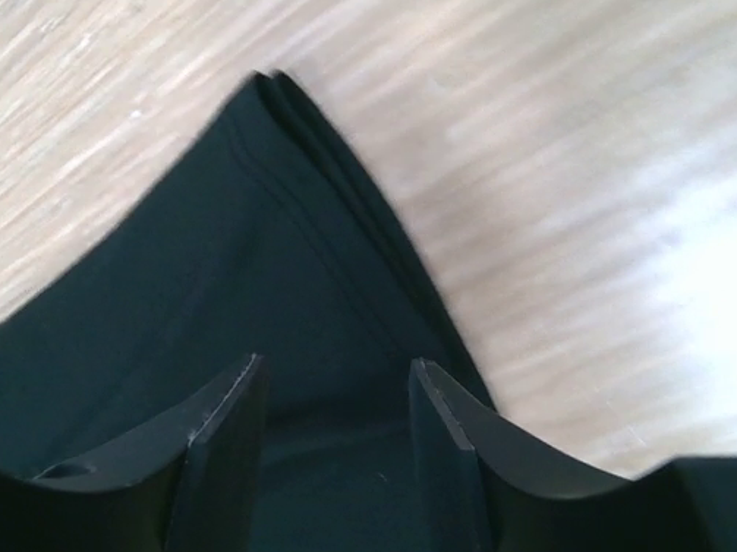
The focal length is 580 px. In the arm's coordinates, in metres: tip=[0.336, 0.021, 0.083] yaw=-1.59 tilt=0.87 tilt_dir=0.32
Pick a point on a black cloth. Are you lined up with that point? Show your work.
Black cloth: pixel (265, 246)
Where the gripper would land, going straight down: (403, 340)
Error right in the image ≈ -0.056 m
Error up in the image ≈ 0.034 m
Image right, in the arm's axes = (cos(yaw), sin(yaw)) = (cos(-1.59), sin(-1.59)) = (-0.019, -1.000)
Image up, in the arm's axes = (-sin(yaw), cos(yaw)) = (1.000, -0.019)
Move = error right × image right + error up × image up = -0.056 × (-0.019, -1.000) + 0.034 × (1.000, -0.019) = (0.035, 0.055) m
New position = tip + move = (0.336, 0.021) + (0.035, 0.055) = (0.371, 0.076) m
Length of the move = √(0.035² + 0.055²) = 0.065 m
Lined up (within 0.02 m)? 0.065 ≥ 0.02, so no
